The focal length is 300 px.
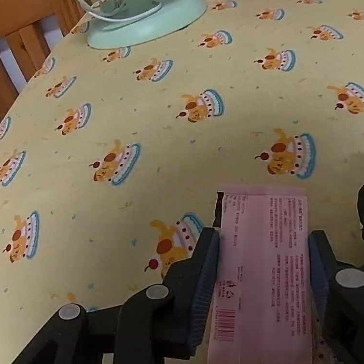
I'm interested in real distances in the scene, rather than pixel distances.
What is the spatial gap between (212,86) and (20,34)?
0.560 metres

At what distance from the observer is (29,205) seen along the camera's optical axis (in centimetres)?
20.4

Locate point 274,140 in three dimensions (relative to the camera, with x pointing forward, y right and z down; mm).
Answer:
(184, 59, -27)

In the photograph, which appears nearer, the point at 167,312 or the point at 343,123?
the point at 167,312

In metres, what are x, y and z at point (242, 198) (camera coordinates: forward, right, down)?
(0.132, 0.027, 0.008)

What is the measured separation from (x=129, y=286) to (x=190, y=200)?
0.060m

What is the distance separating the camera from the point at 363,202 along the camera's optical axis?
102mm

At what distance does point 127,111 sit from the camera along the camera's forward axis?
24.1 cm

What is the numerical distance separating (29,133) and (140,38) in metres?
0.170

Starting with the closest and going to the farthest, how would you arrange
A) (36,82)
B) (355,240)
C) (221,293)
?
(221,293) < (355,240) < (36,82)

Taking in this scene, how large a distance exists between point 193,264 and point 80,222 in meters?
0.112

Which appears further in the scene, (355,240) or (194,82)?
(194,82)

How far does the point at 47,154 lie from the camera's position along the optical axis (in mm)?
234

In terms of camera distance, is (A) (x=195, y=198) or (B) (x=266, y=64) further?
(B) (x=266, y=64)

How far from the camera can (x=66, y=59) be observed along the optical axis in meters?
0.354

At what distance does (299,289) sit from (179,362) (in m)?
0.066

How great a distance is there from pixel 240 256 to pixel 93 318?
0.206ft

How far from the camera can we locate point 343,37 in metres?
0.248

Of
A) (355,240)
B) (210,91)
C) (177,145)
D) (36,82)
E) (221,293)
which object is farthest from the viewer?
(36,82)

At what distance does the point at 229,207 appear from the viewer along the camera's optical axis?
0.430ft

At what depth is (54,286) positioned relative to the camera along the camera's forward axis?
160 mm

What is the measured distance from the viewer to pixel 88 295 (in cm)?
15.1

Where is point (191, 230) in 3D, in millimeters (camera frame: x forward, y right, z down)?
(160, 5, 26)
